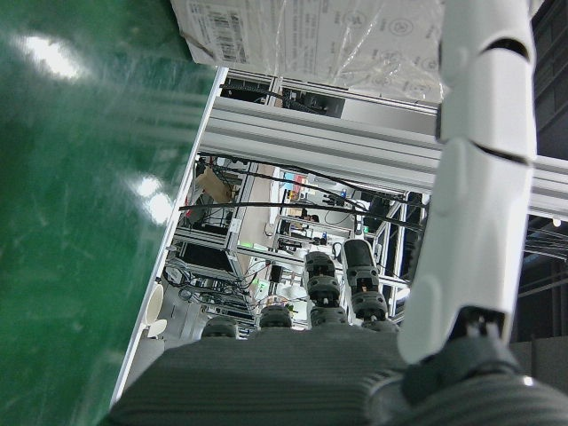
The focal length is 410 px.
Q: What's the depth of the spot at (453, 80) in this frame? (Unit: centimeters)
A: 8 cm.
Q: Checking: how far is the box seen at (310, 35) from my camera right now? (Unit: centimeters)
A: 20 cm.
Q: What's the 3D distance the box seen at (310, 35) to the spot at (7, 248)? (Unit: centimeters)
A: 16 cm.
Q: Tell me the distance between the spot at (135, 337) and the spot at (153, 257). (Unit: centimeters)
A: 5 cm.
Q: Measure the straight-line distance from the spot at (335, 152) to the spot at (445, 373). (Unit: centimeters)
A: 40 cm.
